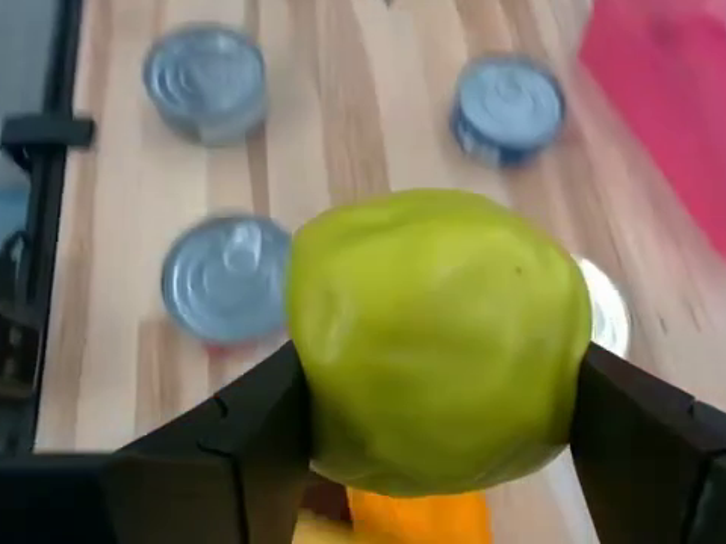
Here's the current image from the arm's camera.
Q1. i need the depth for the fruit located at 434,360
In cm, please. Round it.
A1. approx. 8 cm

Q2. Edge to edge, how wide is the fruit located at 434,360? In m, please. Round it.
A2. approx. 0.05 m

